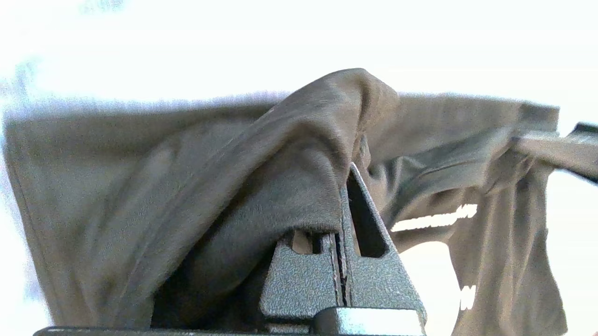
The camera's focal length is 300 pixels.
Q: For this image, determine the depth of the spot at pixel (67, 241).
A: About 0.153 metres.
Q: Give me the range from the camera to the spot at pixel (48, 75).
A: 0.149 metres.
Q: How far is the spot at pixel (97, 94) from where the picture was taken?
A: I'd estimate 0.157 metres.
Q: How far is it from the spot at pixel (86, 183) over to the spot at pixel (65, 80)?
A: They're about 0.053 metres apart.
Q: Please report the distance between the lens and the spot at pixel (89, 110).
A: 0.155 metres, roughly.
Q: I need the actual distance from the spot at pixel (101, 188) to the spot at pixel (89, 110), not the on-screen one.
A: My estimate is 0.041 metres.
Q: Find the depth of the spot at pixel (65, 80).
A: Looks like 0.152 metres.
Q: Please tell me the depth of the spot at pixel (101, 188) as seen from the camera.
A: Close to 0.158 metres.
